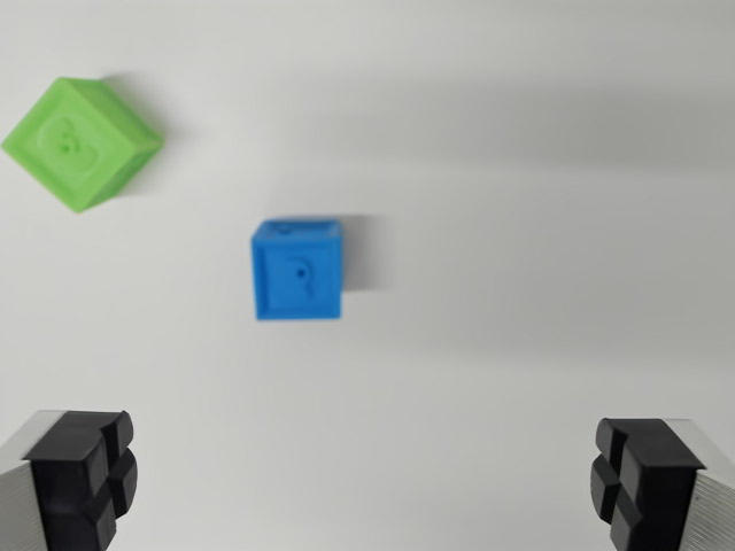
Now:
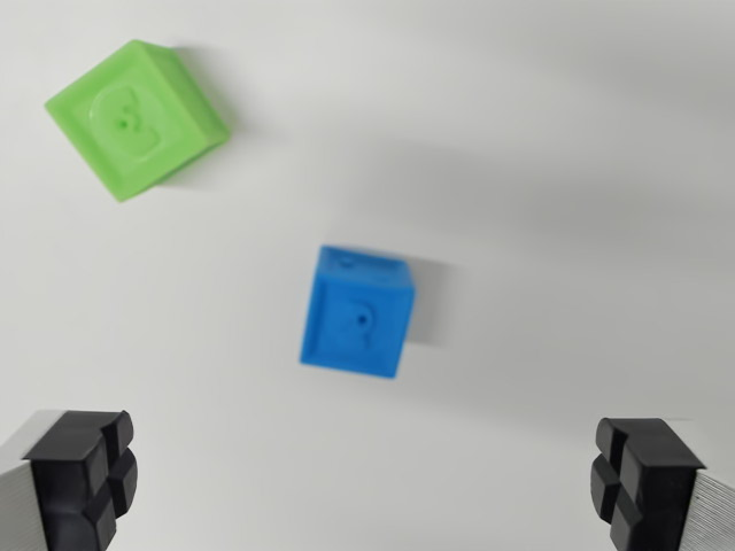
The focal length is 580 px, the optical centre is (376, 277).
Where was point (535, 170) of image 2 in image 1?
[429, 118]
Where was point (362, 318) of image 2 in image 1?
[301, 271]
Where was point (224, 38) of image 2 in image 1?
[140, 62]
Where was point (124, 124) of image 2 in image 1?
[66, 148]
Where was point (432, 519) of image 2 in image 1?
[416, 443]
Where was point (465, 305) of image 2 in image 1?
[398, 248]
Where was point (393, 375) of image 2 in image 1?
[340, 315]
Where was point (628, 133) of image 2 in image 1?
[501, 69]
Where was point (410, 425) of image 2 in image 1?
[376, 363]
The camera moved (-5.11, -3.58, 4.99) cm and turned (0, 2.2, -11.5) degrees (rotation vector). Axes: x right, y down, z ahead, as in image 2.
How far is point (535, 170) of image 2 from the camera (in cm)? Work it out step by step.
Match in image 1: (429, 118)
Lens distortion: small
Without the rotation = (429, 118) rotated by (0, -2.2, 11.5) degrees = (437, 130)
Disparity in x = 437 - 535 = -98 px
Pixels from centre = 437 - 376 = 61 px
Depth = (focal length * move right - pixels from centre * move ahead) / disparity = (580 * (-5.11) - 61 * 4.99) / (-98) = (-2963.8 - 304.39) / (-98) = -3268.19 / (-98) = 33.3 cm
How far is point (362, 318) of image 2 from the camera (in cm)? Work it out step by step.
Match in image 1: (301, 271)
Lens distortion: small
Without the rotation = (301, 271) rotated by (0, -2.2, 11.5) degrees = (281, 254)
Disparity in x = 281 - 362 = -81 px
Pixels from centre = 281 - 376 = -95 px
Depth = (focal length * move right - pixels from centre * move ahead) / disparity = (580 * (-5.11) - (-95) * 4.99) / (-81) = (-2963.8 - (-474.05)) / (-81) = -2489.75 / (-81) = 30.7 cm
